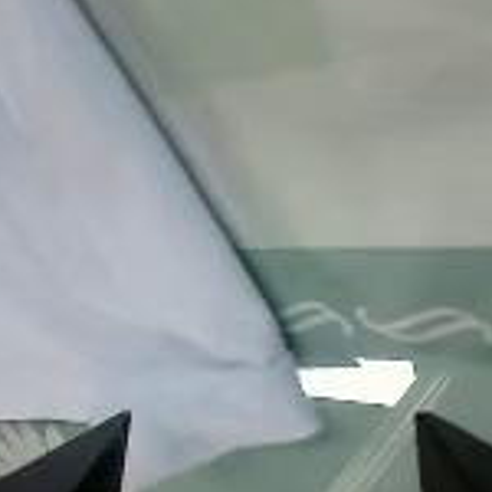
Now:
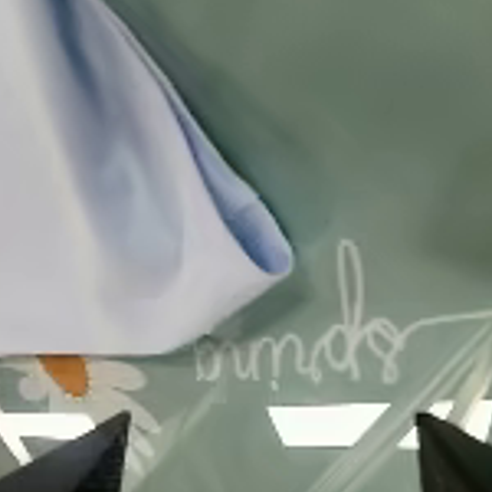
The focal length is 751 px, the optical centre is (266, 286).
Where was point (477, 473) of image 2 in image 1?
on the gripper
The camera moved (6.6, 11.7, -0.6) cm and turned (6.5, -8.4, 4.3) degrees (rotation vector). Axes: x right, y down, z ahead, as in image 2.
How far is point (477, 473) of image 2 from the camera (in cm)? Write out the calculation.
Match in image 1: it moves with the camera, so can't triangulate
Depth ≈ 15.5 cm
